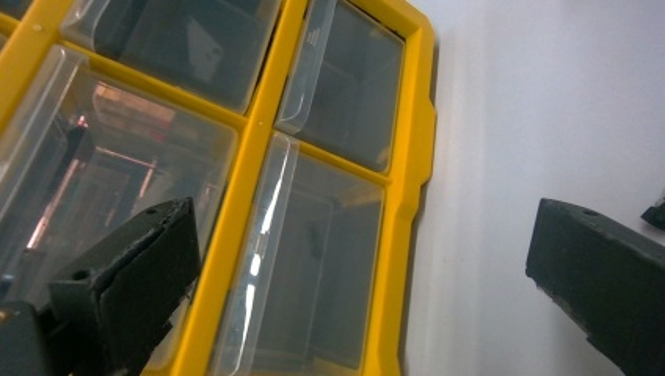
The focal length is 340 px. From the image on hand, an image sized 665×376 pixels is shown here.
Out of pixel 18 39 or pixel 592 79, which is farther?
pixel 592 79

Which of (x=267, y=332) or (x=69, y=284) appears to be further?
(x=267, y=332)

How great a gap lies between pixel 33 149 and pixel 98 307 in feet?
0.348

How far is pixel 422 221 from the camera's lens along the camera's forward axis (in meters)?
0.218

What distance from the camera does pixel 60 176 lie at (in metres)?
0.134

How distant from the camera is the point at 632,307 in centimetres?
6.3

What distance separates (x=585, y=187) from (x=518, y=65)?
0.087 m

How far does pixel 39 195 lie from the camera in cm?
12.9

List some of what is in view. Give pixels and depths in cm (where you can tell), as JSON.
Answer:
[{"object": "glossy transparent lids", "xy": [259, 259]}, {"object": "case", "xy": [408, 157], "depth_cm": 21.7}]

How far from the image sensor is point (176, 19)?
0.168 meters

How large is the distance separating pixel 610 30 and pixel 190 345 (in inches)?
9.15

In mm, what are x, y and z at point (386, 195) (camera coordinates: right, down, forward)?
(35, 4, 218)

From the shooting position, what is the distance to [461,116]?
21.9 centimetres

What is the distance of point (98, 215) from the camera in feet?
0.458

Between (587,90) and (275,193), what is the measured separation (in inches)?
6.03

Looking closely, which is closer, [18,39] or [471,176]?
[18,39]

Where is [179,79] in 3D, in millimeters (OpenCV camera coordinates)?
(-73, -52, 163)

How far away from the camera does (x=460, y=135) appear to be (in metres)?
0.215
